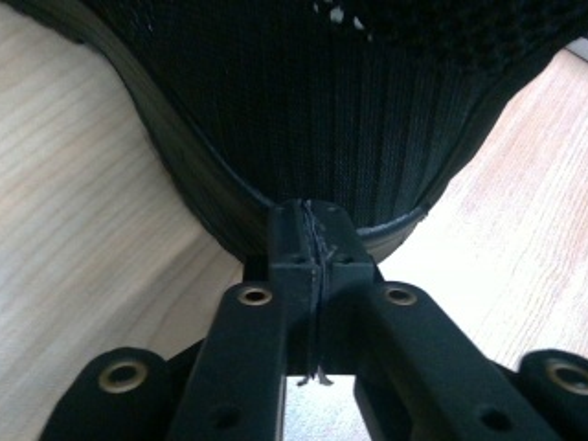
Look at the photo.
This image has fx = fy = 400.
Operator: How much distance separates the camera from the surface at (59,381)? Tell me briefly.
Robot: 11.2 centimetres.
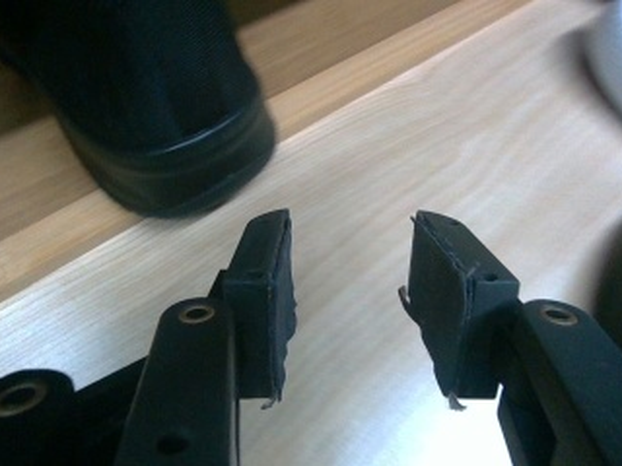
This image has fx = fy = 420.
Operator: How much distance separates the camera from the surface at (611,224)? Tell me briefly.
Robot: 21.8 centimetres.
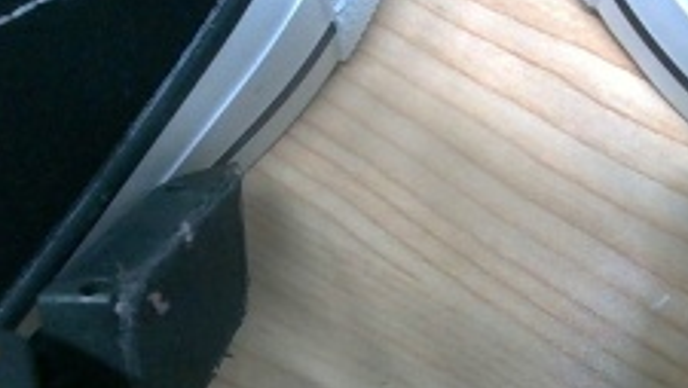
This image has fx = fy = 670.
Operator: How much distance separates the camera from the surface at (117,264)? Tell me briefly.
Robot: 6.9 centimetres.
